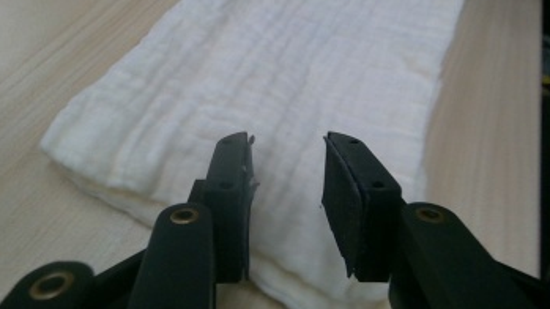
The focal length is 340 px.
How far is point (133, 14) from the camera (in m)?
0.171
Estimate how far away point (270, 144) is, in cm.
14.8
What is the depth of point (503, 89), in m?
0.198
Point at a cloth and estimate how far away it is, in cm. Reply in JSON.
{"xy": [300, 52], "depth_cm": 18.1}
